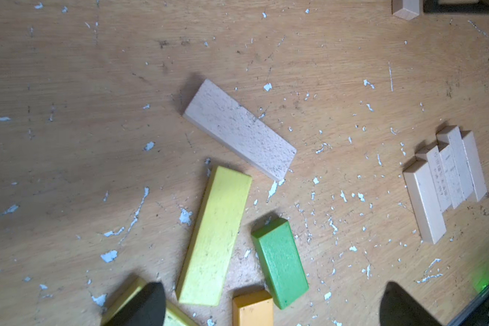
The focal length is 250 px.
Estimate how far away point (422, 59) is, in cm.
31.4
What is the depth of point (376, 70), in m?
0.275
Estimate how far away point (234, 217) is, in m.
0.184
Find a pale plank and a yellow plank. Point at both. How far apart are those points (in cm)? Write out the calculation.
Pale plank: at (239, 129), depth ≈ 18.7 cm
Yellow plank: at (214, 235), depth ≈ 17.6 cm
Difference across the image ≈ 7.3 cm
Depth difference = 18.7 − 17.6 = 1.1 cm
Distance = √(difference across the image² + depth difference²) = √(7.3² + 1.1²) = 7.4 cm
